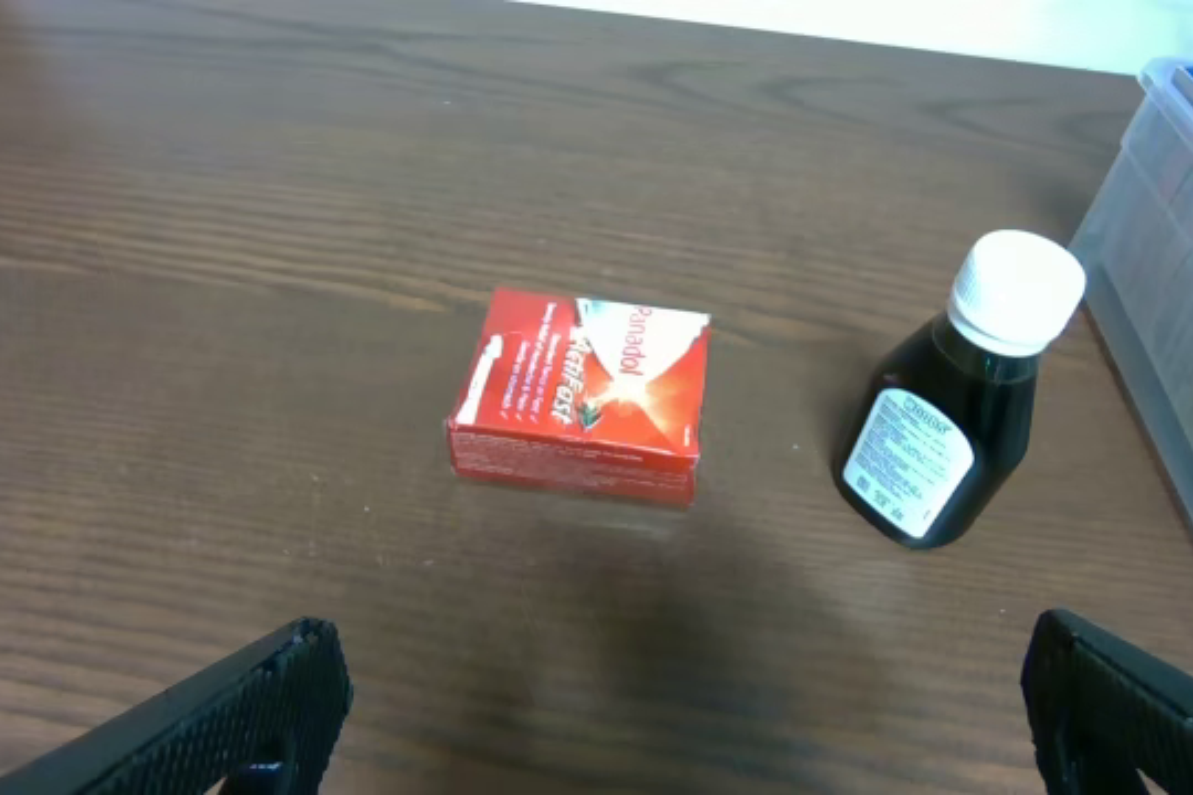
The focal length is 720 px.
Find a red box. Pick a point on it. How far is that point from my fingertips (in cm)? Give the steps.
Where the fingertips would meet: at (661, 653), depth ≈ 9.5 cm
Red box: at (577, 418), depth ≈ 24.3 cm
Forward = object depth - fingertip depth = 24.3 - 9.5 = 14.8 cm
Right of the fingertips ≈ -3.0 cm
Down from the fingertips ≈ -2.7 cm
Straight-line distance = sqrt(forward^2 + right^2 + down^2) = sqrt(14.8^2 + (-3.0)^2 + (-2.7)^2) = 15.3 cm
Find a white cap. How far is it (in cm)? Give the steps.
Pixel: (1019, 288)
Edges: (988, 349), (1043, 239)
Apparent size = sqrt((1043 - 988)^2 + (349 - 239)^2) = 123 px
True size ≈ 3.3 cm
Distance from the camera = focal length * true size / apparent size = 720 * 3.3 / 123 = 19.3 cm
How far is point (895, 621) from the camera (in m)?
0.24
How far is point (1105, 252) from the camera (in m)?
0.36
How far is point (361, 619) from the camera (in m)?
0.22
